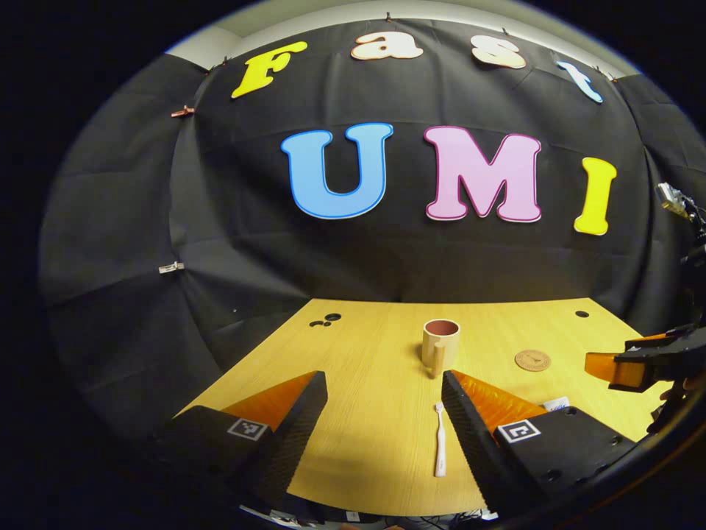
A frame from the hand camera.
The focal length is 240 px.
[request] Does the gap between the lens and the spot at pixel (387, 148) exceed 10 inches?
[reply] yes
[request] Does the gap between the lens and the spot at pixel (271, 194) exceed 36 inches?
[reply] no
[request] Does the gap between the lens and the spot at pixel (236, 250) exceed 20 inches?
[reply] yes
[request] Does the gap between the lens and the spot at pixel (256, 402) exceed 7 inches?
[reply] no
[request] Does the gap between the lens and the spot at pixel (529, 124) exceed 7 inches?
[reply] yes
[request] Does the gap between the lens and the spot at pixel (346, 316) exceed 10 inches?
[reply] yes
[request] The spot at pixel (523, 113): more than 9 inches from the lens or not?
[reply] yes
